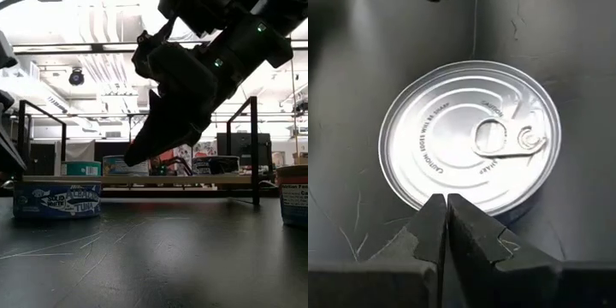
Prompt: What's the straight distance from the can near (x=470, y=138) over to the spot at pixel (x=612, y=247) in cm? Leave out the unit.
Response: 8.3

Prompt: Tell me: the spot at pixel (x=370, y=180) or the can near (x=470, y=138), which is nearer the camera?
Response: can near (x=470, y=138)

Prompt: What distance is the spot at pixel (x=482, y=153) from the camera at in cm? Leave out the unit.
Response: 12.4

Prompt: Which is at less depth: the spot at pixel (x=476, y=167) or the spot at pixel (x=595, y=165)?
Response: spot at pixel (x=476, y=167)

